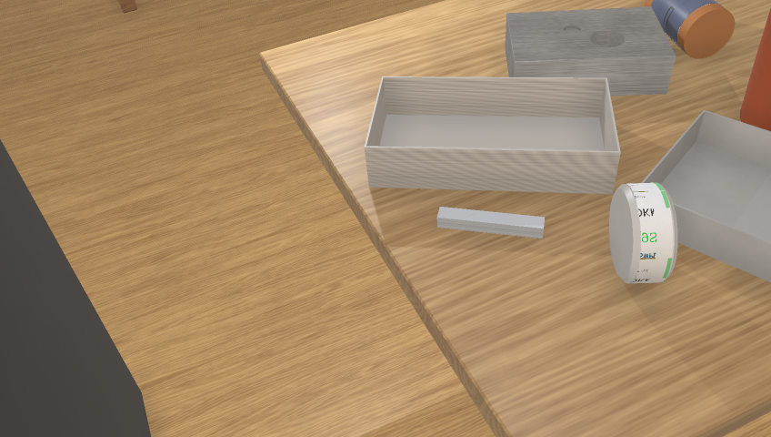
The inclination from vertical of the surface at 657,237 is 40°.
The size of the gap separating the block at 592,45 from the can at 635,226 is 231 mm.
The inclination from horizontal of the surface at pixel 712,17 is 90°.
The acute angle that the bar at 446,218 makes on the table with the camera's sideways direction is 13°.
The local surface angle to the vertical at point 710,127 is 0°.
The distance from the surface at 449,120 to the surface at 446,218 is 178 mm.
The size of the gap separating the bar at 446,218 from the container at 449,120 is 41 mm.
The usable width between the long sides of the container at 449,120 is 128 mm.
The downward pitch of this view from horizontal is 43°.
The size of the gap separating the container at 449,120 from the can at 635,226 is 56 mm.
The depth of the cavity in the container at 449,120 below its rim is 51 mm.
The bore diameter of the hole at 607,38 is 41 mm.
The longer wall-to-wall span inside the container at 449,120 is 243 mm.
